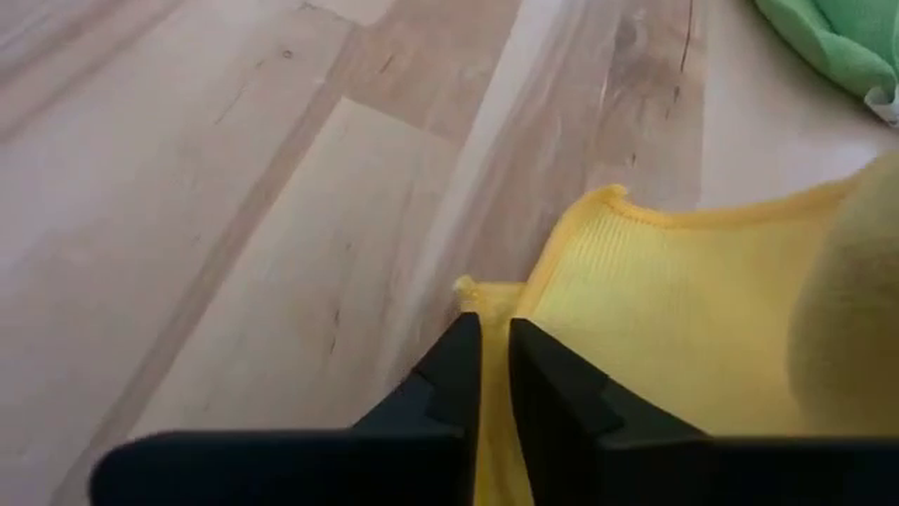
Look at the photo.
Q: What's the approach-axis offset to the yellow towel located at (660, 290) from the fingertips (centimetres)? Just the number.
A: 2.6
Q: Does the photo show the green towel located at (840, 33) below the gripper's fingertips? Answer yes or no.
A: no
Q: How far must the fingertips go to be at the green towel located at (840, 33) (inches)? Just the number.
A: 10.0
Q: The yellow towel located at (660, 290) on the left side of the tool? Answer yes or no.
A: no
